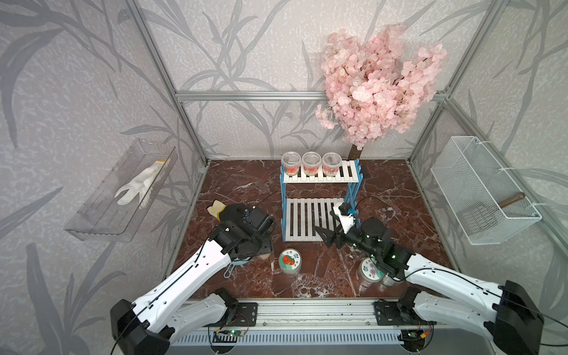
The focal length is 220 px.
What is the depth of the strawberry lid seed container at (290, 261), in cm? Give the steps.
True size ≈ 8.7 cm
Opposite edges: (278, 261), (302, 261)
Size in the image = 302 - 278 = 24 px
Distance from the camera = focal length · true size / size in the image = 220 · 8.7 / 24 = 79.7 cm
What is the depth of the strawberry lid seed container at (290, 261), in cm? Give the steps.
True size ≈ 9.8 cm
Opposite edges: (290, 247), (290, 275)
Size in the image = 275 - 247 = 28 px
Distance from the camera = focal length · true size / size in the image = 220 · 9.8 / 28 = 77.0 cm
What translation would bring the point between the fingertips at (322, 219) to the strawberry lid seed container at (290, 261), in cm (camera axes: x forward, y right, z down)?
4.0, -11.4, 15.9
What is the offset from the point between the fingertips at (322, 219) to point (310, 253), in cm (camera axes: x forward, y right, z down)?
14.6, -3.5, 16.8
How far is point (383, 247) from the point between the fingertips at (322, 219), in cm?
22.9
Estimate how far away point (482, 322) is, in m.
0.48
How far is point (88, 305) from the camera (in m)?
0.59
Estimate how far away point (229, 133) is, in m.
1.14
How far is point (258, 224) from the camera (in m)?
0.57
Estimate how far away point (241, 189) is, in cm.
110.4
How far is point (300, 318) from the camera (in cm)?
74.6
